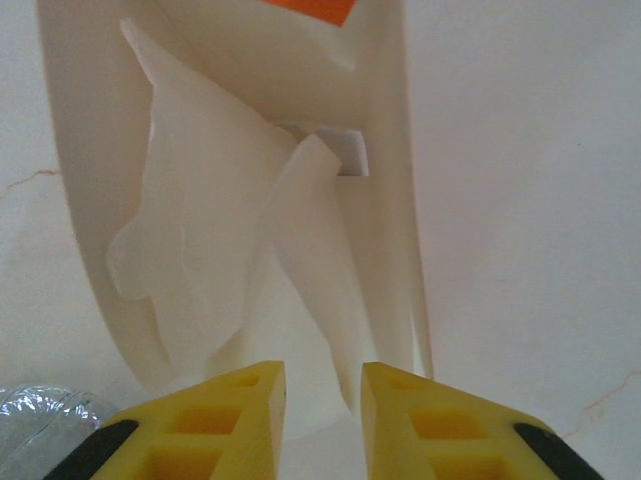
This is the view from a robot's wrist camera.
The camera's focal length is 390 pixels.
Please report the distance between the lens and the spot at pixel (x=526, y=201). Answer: Its depth is about 19.4 cm.
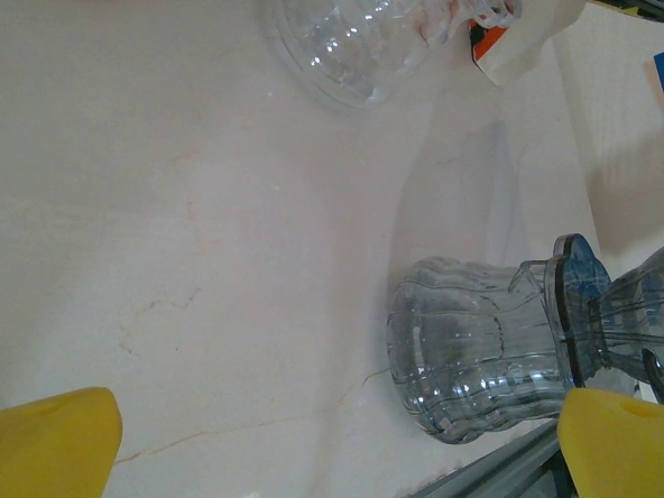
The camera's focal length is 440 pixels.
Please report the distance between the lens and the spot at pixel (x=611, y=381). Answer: Its depth is about 19.4 cm.
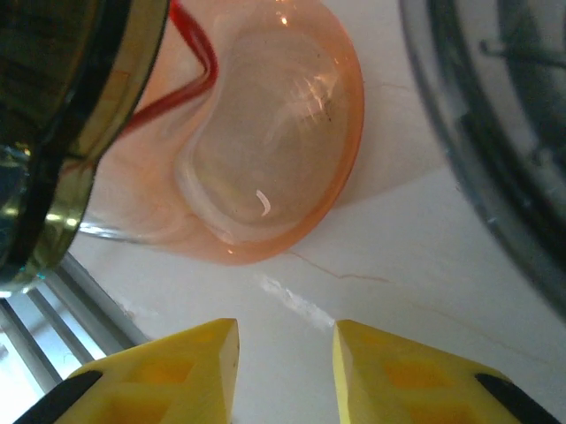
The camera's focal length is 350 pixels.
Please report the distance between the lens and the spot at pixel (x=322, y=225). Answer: Its depth is about 12.6 cm.
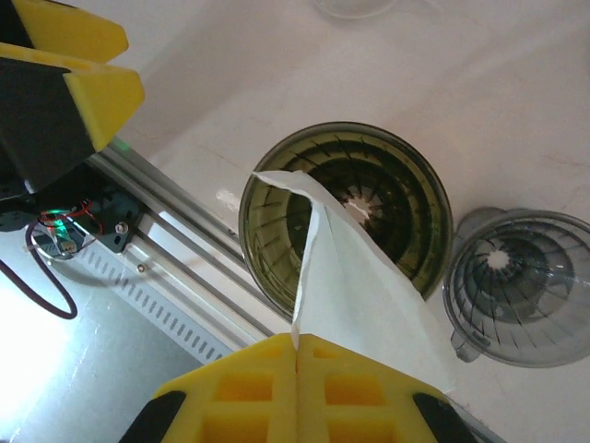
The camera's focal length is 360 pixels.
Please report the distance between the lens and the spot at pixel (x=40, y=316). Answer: Its depth is about 48.1 cm.
